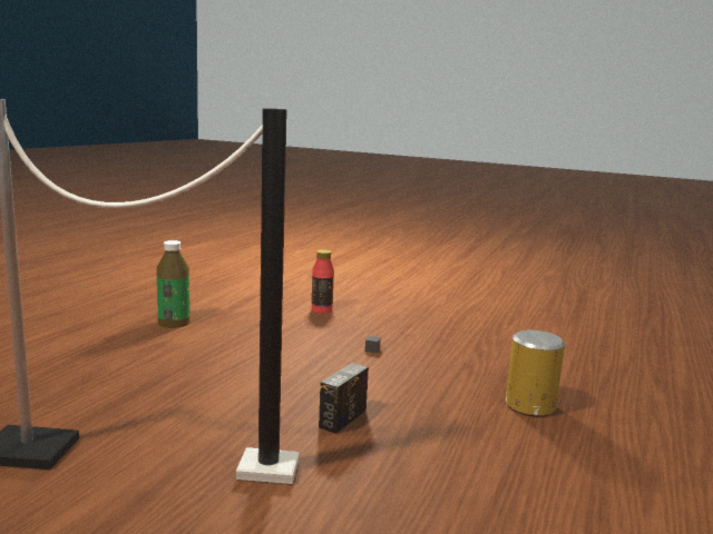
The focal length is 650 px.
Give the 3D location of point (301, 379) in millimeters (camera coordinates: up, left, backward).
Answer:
(-179, 87, -1032)

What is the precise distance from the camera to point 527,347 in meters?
0.926

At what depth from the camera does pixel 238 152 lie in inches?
26.90

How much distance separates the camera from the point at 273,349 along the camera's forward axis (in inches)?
28.61

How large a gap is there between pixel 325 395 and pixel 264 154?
351 millimetres

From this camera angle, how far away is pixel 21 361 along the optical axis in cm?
75.8

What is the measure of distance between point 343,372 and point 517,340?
0.843 feet

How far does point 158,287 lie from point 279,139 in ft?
2.110

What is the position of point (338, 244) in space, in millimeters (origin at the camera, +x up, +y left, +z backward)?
(70, 57, -2010)

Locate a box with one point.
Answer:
[343,397]

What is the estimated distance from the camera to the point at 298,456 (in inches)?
30.99

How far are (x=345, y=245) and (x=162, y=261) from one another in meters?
0.857

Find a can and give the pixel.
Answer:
[535, 373]

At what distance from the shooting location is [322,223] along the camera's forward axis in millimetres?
2337

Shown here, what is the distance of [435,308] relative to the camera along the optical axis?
4.675ft

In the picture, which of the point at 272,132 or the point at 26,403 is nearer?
the point at 272,132

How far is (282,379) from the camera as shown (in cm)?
102.9

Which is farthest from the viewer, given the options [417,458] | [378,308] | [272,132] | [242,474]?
[378,308]

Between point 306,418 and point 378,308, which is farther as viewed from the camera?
point 378,308

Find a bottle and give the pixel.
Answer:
(173,287)
